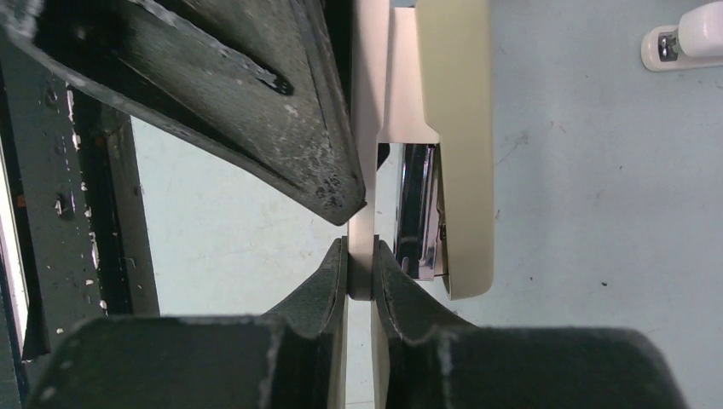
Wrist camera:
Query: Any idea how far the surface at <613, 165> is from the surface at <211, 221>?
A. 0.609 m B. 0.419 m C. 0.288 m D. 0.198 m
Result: C
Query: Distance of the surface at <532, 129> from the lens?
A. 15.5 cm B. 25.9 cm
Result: B
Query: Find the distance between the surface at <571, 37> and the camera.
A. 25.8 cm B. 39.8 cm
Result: A
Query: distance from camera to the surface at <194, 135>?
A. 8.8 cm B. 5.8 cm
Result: A
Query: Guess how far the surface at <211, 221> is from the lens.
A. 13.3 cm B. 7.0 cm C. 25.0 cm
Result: C
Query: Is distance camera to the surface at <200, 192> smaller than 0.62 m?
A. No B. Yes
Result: B
